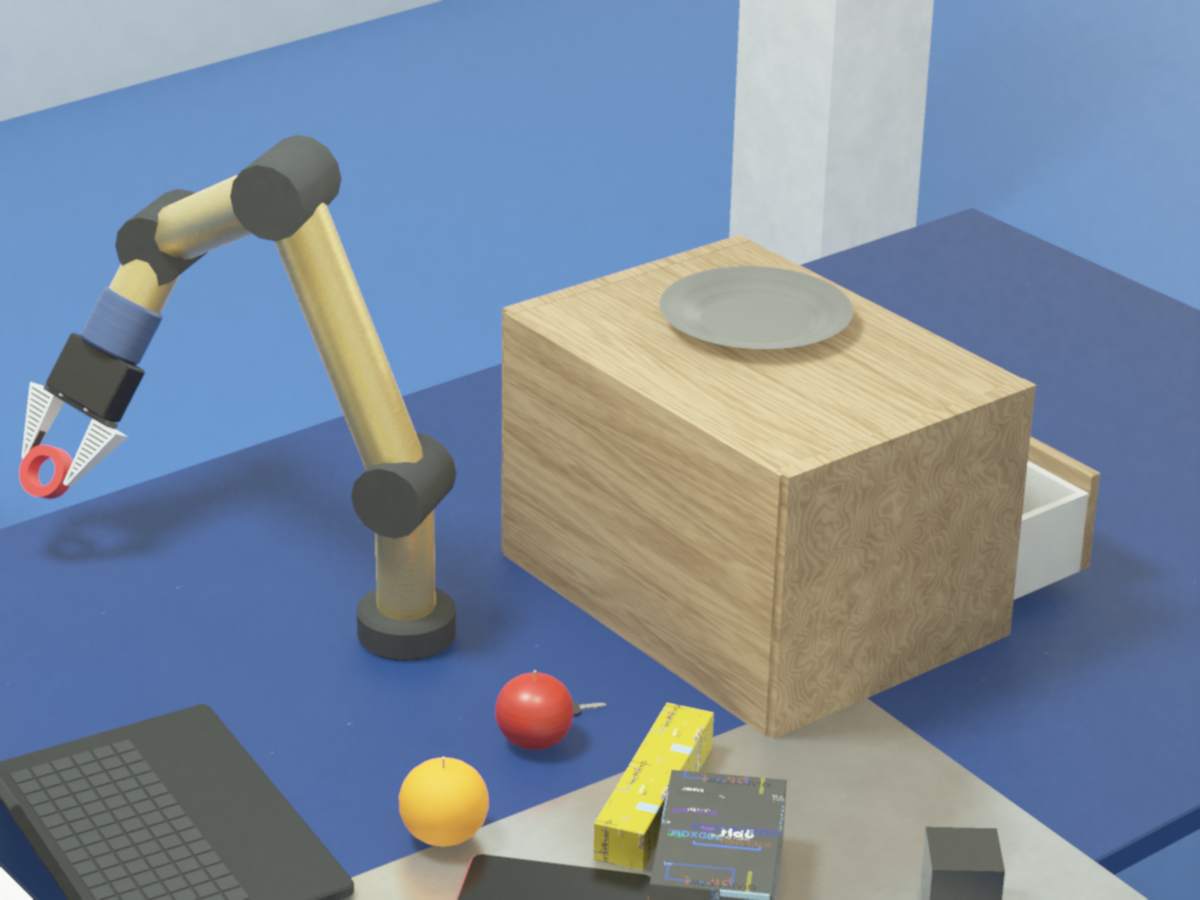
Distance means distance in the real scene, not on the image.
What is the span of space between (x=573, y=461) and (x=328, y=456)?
424mm

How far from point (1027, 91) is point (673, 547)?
3.48m

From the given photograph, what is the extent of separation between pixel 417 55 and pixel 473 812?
380.3cm

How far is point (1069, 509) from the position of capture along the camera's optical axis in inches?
108.12

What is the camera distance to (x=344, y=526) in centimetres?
288.2

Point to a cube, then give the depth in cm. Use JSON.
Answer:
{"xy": [962, 864], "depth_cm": 229.3}

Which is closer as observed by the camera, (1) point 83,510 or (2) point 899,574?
(2) point 899,574

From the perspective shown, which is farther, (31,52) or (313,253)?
(31,52)

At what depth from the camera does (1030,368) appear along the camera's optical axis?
3234 mm

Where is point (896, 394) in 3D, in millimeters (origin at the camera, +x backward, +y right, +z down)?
(-2570, 271, -51)

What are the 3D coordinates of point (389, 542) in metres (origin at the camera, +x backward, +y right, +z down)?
(-2.620, -0.196, 0.086)

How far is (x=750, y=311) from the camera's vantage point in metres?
2.71

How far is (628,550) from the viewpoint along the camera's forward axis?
265.1cm

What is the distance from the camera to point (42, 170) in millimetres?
5391

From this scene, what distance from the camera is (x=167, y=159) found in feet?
17.89

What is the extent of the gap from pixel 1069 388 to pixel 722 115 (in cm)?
261.0

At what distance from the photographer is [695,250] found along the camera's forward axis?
2.84 metres

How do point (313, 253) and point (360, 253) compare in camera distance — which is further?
point (360, 253)
